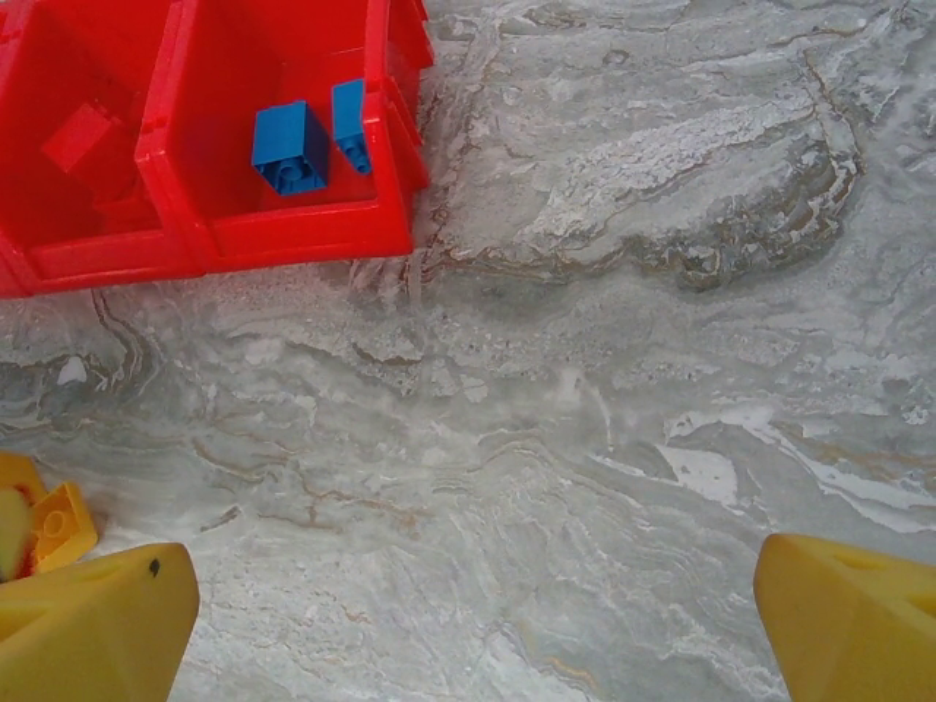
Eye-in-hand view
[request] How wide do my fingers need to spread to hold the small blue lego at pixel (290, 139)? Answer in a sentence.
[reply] In reality, the small blue lego at pixel (290, 139) is 1.6 inches wide.
